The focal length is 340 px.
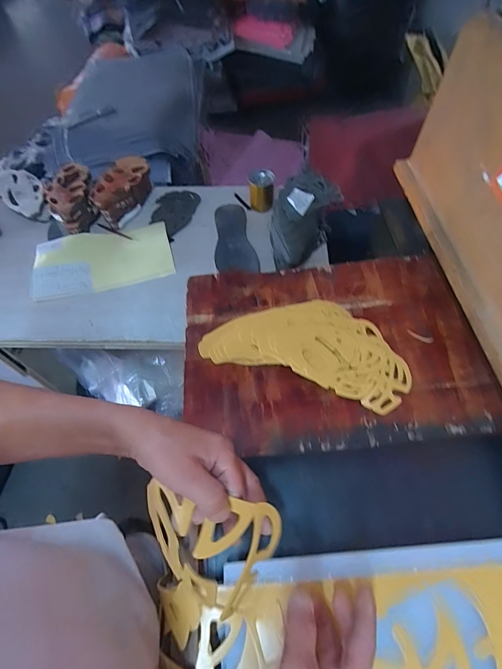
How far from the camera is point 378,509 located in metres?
0.468

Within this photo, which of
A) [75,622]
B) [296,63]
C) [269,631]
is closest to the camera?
[75,622]

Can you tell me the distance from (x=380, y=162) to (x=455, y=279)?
1.143 metres

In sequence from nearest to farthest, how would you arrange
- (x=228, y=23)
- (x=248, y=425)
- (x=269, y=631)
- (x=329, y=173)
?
(x=269, y=631) < (x=248, y=425) < (x=329, y=173) < (x=228, y=23)

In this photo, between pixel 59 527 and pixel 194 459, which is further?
pixel 59 527

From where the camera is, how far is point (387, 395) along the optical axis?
0.555 metres

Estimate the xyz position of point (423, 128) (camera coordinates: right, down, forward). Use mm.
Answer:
(332, -397, 661)

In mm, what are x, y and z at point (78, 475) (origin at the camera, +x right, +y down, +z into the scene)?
(-592, 482, 1180)

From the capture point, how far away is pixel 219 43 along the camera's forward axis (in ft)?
6.337

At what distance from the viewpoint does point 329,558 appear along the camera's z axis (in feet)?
1.404

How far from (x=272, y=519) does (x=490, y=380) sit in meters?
0.452

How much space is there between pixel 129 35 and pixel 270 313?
7.168 feet

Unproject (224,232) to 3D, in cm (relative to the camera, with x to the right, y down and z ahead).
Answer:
(-7.1, -27.6, 93.2)

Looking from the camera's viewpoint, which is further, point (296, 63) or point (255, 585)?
point (296, 63)

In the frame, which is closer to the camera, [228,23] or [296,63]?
[228,23]

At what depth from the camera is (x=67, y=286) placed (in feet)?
2.866

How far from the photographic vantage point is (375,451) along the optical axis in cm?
51.6

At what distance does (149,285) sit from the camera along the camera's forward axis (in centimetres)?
89.1

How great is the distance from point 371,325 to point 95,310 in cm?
63.4

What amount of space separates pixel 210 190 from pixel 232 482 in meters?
0.931

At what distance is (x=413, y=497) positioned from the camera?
0.473 metres

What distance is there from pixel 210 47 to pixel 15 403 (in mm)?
2362

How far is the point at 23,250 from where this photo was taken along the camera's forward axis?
3.092 feet
